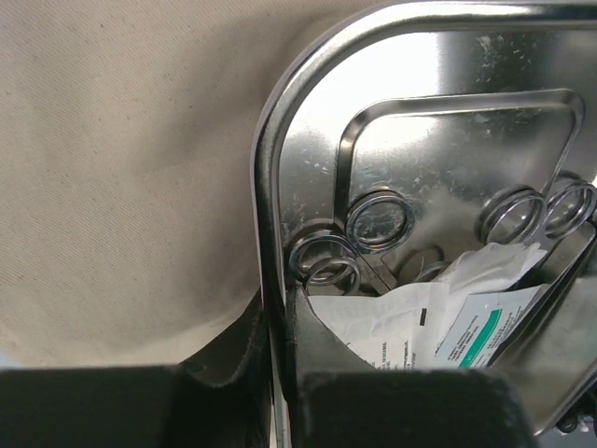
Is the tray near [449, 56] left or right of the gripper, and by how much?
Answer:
5.5 centimetres to the right.
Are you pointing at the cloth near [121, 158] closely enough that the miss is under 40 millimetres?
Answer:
No.
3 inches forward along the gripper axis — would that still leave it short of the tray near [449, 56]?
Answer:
No.
